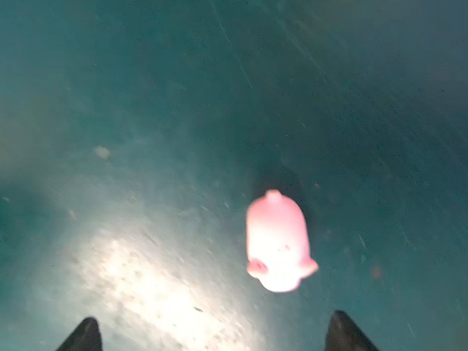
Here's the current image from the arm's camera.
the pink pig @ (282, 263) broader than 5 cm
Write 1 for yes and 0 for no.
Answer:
0
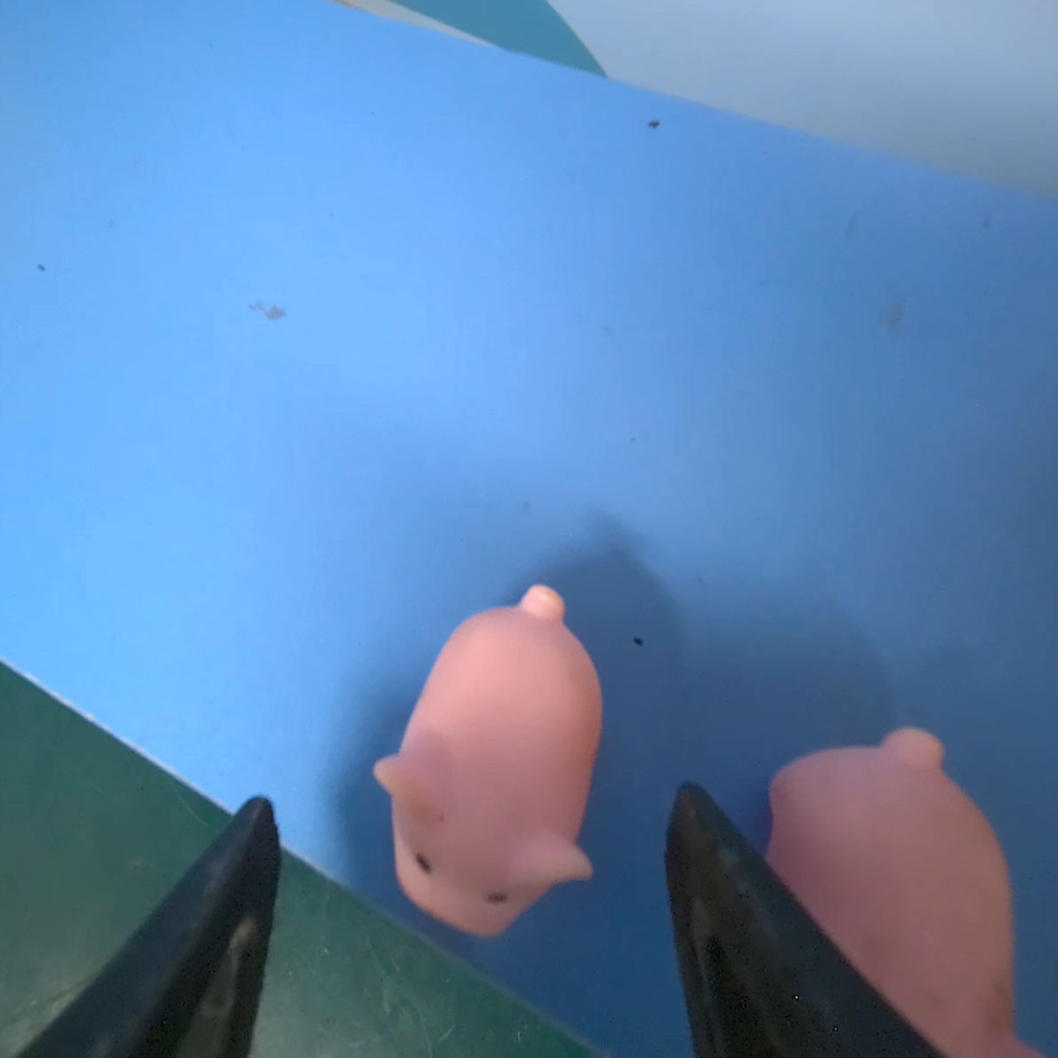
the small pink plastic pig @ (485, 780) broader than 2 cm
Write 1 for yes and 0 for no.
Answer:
1
